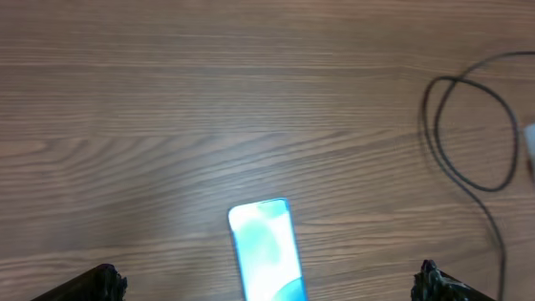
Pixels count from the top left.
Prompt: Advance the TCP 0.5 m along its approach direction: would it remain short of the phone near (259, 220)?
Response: No

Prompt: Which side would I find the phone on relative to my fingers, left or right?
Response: Left

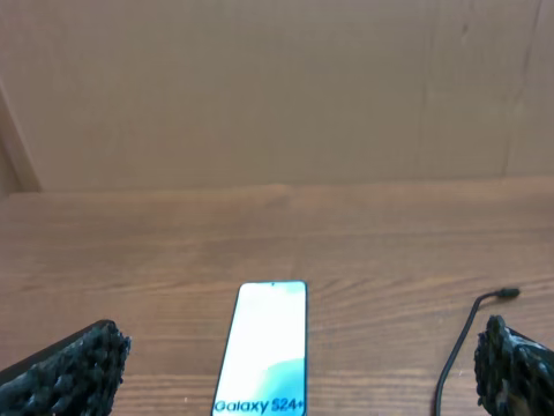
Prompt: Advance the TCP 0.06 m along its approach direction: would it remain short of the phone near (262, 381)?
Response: Yes

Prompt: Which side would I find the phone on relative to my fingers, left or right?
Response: Left

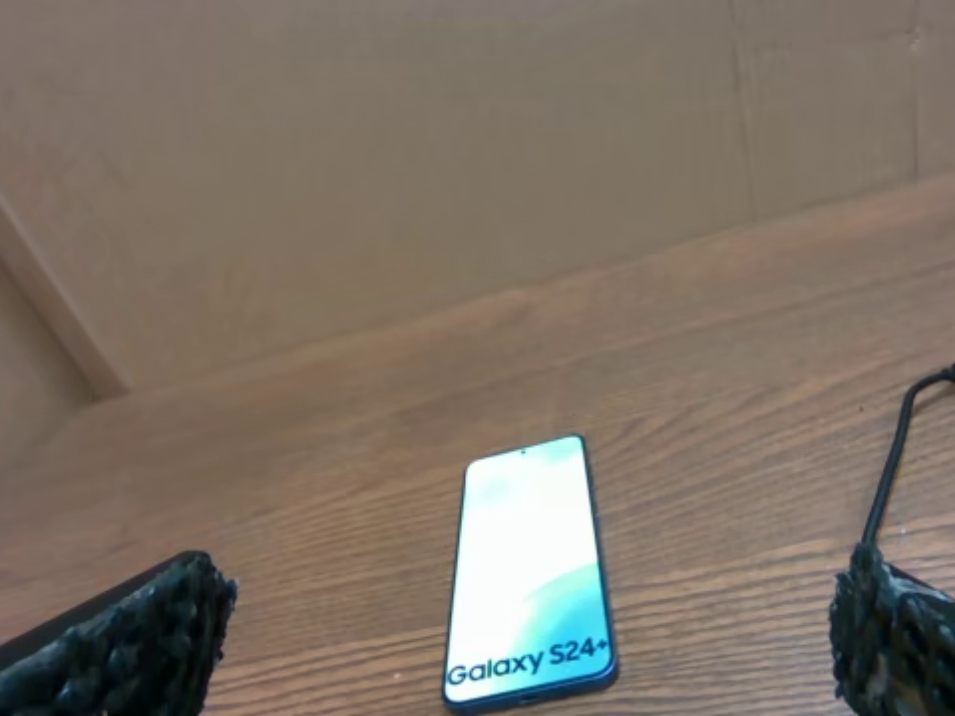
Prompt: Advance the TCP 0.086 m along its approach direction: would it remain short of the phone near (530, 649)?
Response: Yes

